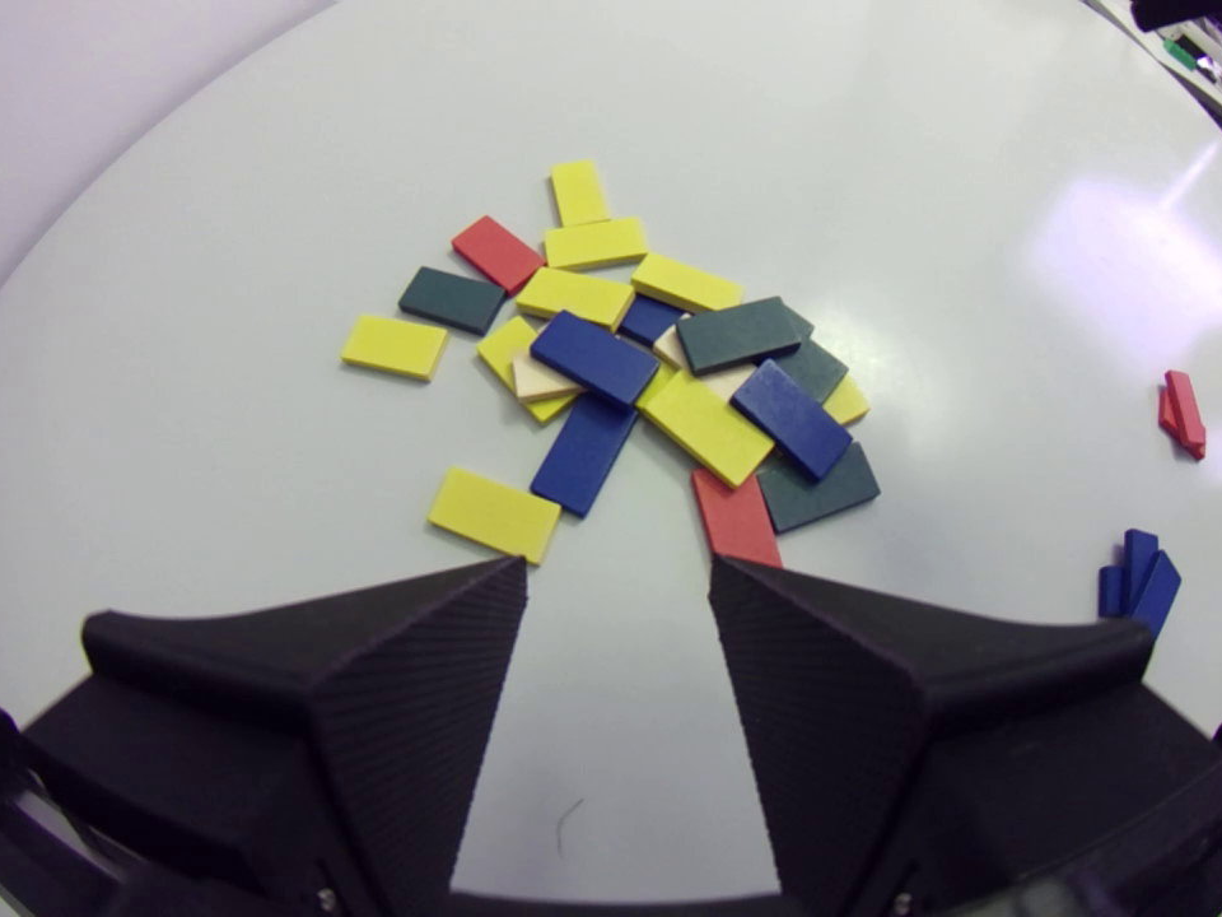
<question>the yellow brick at (494, 513), width
(Unit: centimetres) Format: JSON</question>
<answer>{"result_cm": 2.1}</answer>
